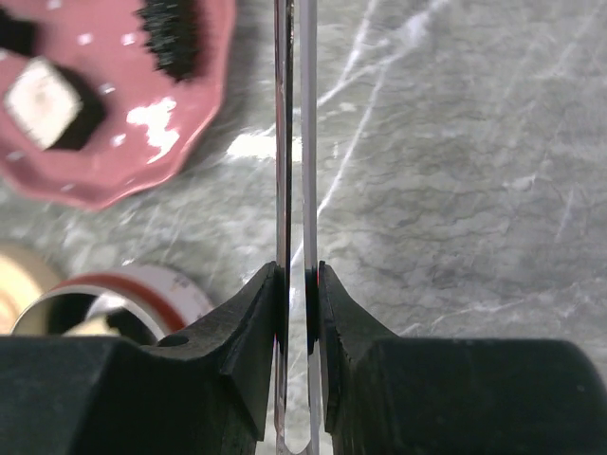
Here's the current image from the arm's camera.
<question>Is the separation between pixel <188, 81> and the camera under 15 in? (yes/no)</question>
<answer>yes</answer>
<question>Is the separation between pixel <73, 164> and the camera under 13 in? (yes/no)</question>
<answer>yes</answer>
<question>Is the separation between pixel <143, 49> and the camera under 20 in? (yes/no)</question>
<answer>yes</answer>
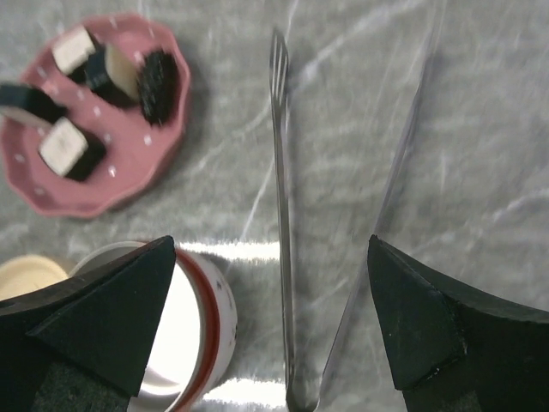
<question>Is the separation between pixel <393, 56> and the camera under 20 in? (yes/no)</question>
<answer>yes</answer>
<question>Is the separation between pixel <58, 326> and the camera under 6 in? (yes/no)</question>
<answer>yes</answer>
<question>Is the separation between pixel <482, 143> and the camera under 5 in? (yes/no)</question>
<answer>no</answer>
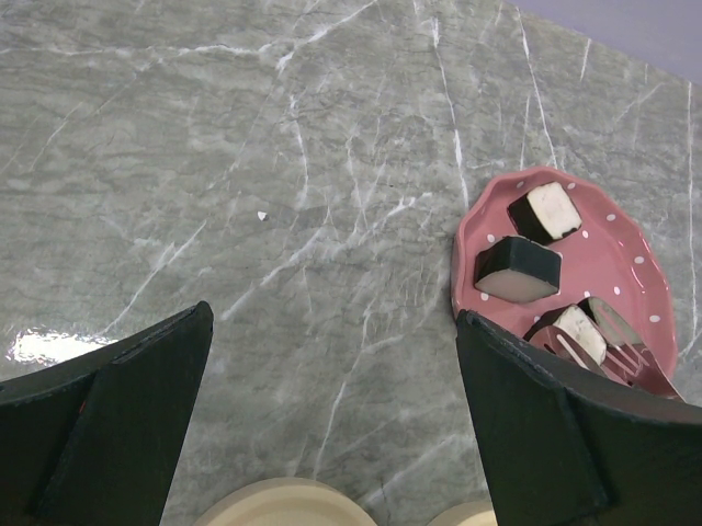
<question>Is the separation between pixel <26, 96> and the camera under 20 in? (yes/no)</question>
<answer>yes</answer>
<question>Is the separation between pixel <547, 419> and the camera under 8 in? (yes/no)</question>
<answer>yes</answer>
<question>Is the separation between pixel <597, 455> and the camera under 5 in? (yes/no)</question>
<answer>yes</answer>
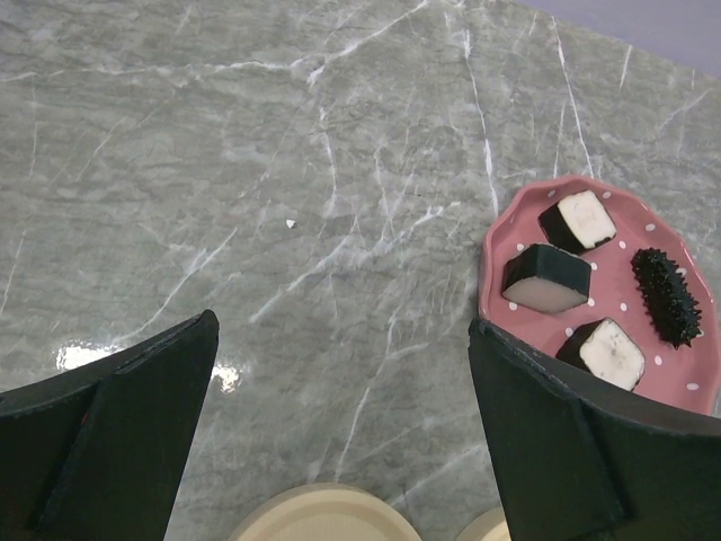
<question>Is the separation between pixel <302, 352> and the camera under 20 in? (yes/no)</question>
<answer>yes</answer>
<question>Is the separation between pixel <328, 130> and the camera under 8 in? (yes/no)</question>
<answer>no</answer>
<question>Is the separation between pixel <23, 20> and the camera under 20 in? (yes/no)</question>
<answer>yes</answer>
